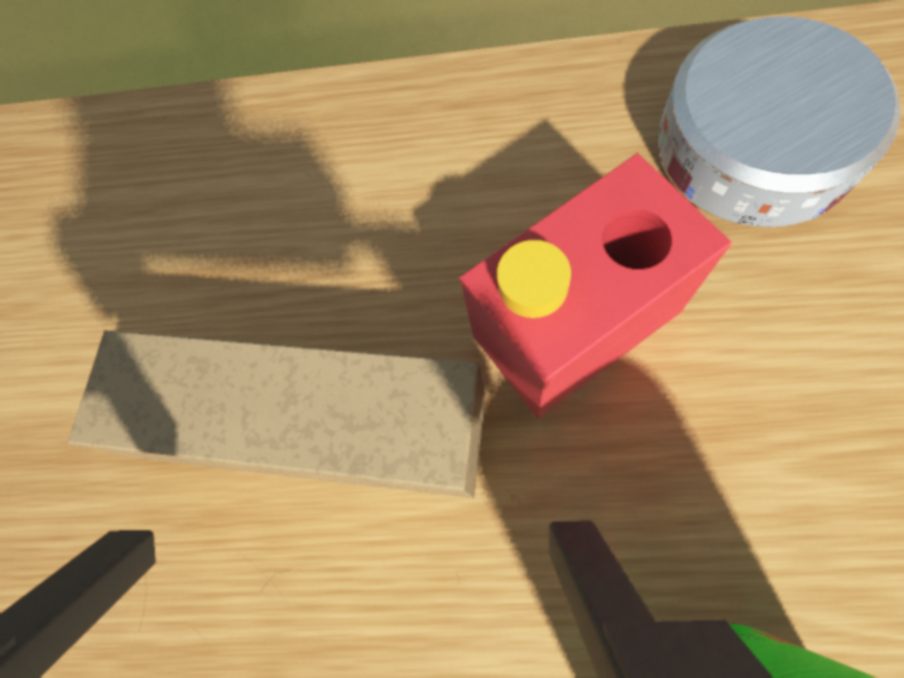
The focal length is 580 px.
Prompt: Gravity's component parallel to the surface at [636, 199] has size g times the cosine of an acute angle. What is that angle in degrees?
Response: 90

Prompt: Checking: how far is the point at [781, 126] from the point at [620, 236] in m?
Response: 0.082

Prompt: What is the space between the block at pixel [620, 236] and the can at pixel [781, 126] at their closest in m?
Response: 0.036

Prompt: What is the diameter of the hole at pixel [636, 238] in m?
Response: 0.022

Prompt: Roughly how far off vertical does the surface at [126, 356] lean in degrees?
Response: 90

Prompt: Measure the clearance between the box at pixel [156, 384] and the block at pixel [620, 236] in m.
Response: 0.010

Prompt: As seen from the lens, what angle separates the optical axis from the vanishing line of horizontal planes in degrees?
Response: 70

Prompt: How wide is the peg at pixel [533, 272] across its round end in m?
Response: 0.022

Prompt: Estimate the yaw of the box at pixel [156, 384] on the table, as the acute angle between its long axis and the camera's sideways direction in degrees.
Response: 7

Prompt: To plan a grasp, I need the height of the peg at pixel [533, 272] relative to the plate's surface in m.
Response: 0.009

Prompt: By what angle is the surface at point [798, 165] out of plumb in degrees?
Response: 90

